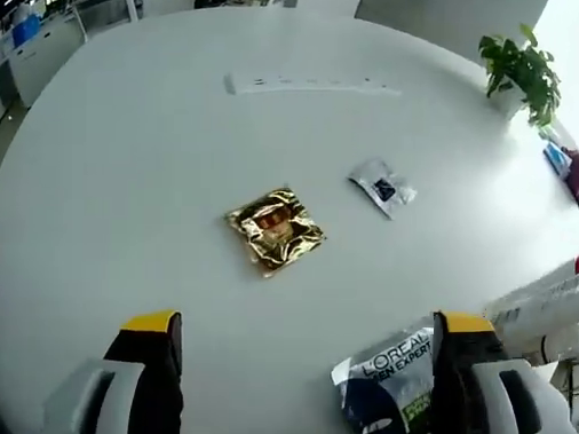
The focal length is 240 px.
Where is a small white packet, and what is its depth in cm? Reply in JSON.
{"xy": [387, 188], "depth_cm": 24.7}
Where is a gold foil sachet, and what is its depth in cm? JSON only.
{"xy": [275, 226], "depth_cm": 19.7}
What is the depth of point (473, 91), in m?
0.597
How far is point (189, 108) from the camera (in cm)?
25.8
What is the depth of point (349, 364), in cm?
14.7
